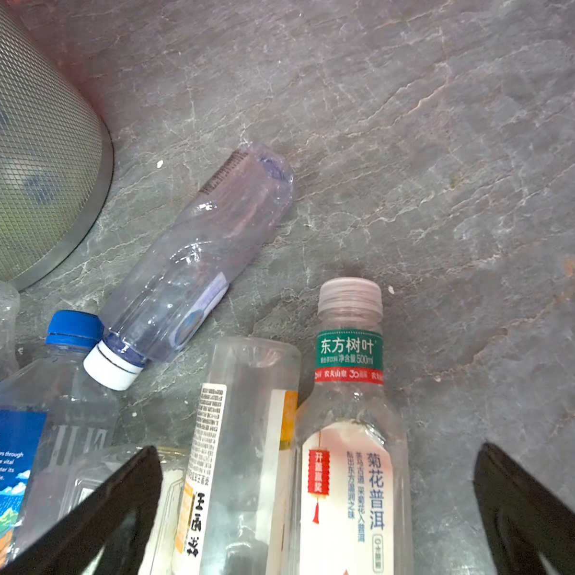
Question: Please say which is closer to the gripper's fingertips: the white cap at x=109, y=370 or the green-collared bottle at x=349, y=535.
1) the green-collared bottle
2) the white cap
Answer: 1)

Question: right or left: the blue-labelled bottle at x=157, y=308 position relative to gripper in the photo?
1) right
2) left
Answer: 2)

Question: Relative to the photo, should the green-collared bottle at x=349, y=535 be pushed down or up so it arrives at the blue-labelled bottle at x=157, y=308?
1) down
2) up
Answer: 2)

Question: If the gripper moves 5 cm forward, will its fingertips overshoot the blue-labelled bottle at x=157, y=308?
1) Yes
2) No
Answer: 2)

